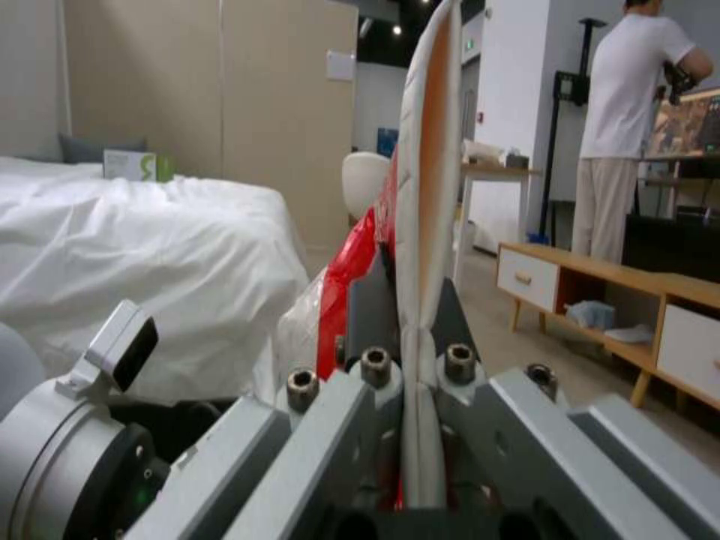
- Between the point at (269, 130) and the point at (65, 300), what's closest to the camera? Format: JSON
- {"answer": "point at (65, 300)"}
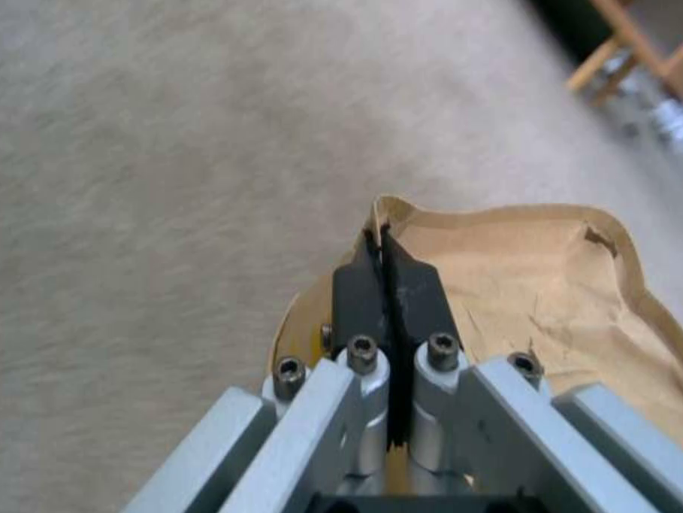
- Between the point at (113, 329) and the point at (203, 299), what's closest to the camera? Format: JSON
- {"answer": "point at (113, 329)"}
